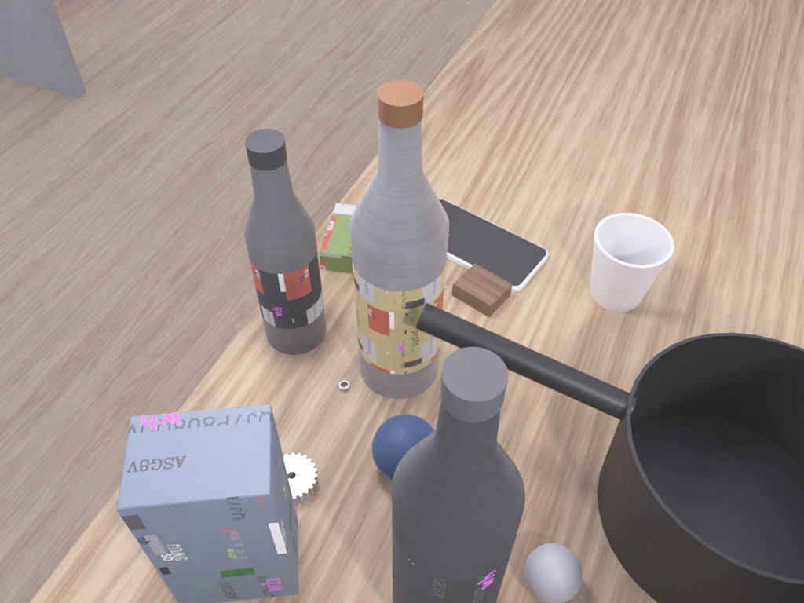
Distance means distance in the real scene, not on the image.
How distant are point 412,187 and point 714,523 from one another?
1.208ft

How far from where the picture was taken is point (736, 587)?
0.480m

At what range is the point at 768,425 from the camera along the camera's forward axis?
637 mm

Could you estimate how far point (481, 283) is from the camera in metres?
0.744

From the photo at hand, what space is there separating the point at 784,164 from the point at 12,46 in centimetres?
253.2

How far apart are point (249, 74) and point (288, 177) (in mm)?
2285

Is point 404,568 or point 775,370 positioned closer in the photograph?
point 404,568

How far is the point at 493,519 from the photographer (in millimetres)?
385

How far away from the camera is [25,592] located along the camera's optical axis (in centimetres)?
146.0

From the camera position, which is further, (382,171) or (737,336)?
(737,336)

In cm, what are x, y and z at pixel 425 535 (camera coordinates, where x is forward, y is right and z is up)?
(39.1, 1.2, -12.6)

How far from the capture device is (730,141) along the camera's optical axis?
0.933m

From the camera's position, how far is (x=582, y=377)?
21.45 inches

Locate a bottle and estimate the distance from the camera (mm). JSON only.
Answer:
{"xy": [398, 253], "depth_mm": 532}

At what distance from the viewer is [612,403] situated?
540 millimetres

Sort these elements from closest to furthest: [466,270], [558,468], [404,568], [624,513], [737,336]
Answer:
[404,568] → [624,513] → [737,336] → [558,468] → [466,270]

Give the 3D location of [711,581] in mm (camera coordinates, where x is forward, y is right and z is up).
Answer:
(489, 208, -188)

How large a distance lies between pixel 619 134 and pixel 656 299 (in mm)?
282
